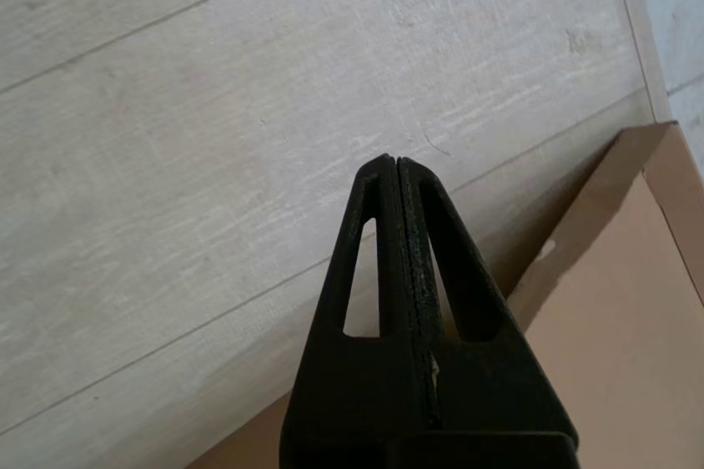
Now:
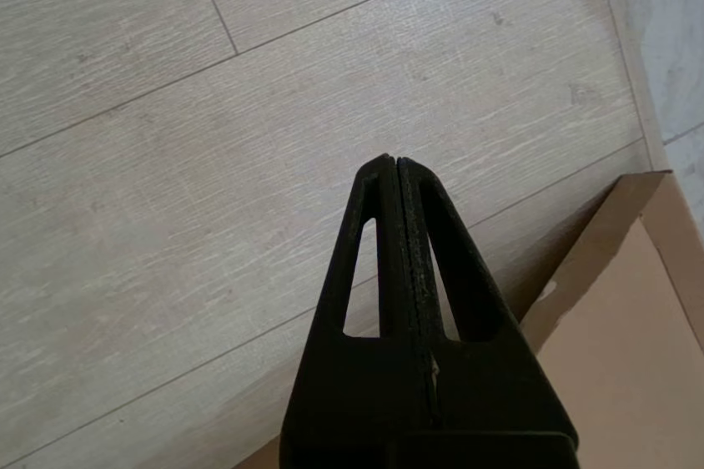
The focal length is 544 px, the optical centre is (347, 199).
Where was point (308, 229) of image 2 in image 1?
[288, 191]
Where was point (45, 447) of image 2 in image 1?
[15, 427]
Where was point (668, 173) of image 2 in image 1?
[673, 125]
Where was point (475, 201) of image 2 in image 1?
[467, 158]
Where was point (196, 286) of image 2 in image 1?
[170, 254]
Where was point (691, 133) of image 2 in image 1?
[697, 83]
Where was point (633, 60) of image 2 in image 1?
[635, 3]
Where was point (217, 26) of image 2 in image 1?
out of view
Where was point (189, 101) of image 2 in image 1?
[154, 52]
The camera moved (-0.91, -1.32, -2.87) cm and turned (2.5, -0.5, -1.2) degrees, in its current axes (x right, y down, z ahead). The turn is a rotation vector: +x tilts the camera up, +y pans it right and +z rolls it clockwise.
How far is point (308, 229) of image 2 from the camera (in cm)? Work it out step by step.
In image 1: (288, 191)
Lens distortion: small
Without the rotation = (288, 191) rotated by (-2.5, 0.5, 1.2) degrees = (293, 214)
Parallax in x = 293 - 308 = -15 px
Pixels from centre = 293 - 347 = -54 px
Depth = (focal length · move right - pixels from centre · move ahead) / parallax = (544 · (-0.91) - (-54) · (-2.87)) / (-15) = (-495.04 - 154.98) / (-15) = -650.02 / (-15) = 43.3 cm
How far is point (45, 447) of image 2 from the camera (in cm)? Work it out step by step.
In image 1: (15, 427)
Lens distortion: small
Without the rotation = (15, 427) rotated by (-2.5, 0.5, 1.2) degrees = (10, 447)
Parallax in x = 10 - 45 = -35 px
Pixels from centre = 10 - 347 = -337 px
Depth = (focal length · move right - pixels from centre · move ahead) / parallax = (544 · (-0.91) - (-337) · (-2.87)) / (-35) = (-495.04 - 967.19) / (-35) = -1462.23 / (-35) = 41.8 cm
